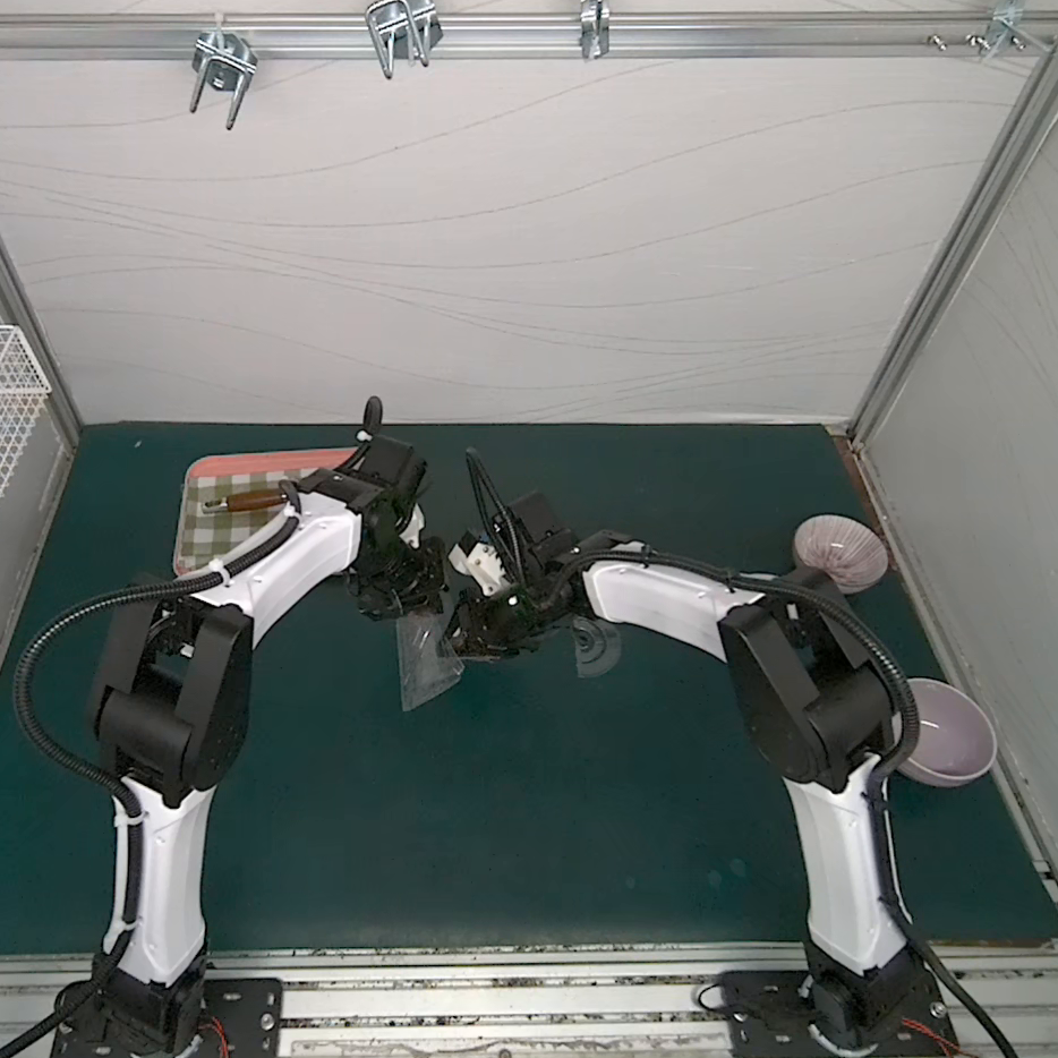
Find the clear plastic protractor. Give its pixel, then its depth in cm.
(597, 646), 101.2 cm
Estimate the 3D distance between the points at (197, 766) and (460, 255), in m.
0.712
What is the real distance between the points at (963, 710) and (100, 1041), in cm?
91.7
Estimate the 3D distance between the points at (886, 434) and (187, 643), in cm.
109.1
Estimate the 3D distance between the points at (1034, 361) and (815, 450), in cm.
33.7
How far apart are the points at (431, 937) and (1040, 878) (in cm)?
62.4
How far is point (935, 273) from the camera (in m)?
1.055
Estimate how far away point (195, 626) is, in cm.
57.0
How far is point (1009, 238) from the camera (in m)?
0.969
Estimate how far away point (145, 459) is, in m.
1.205
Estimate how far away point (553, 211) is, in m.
1.000
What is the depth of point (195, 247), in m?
1.030
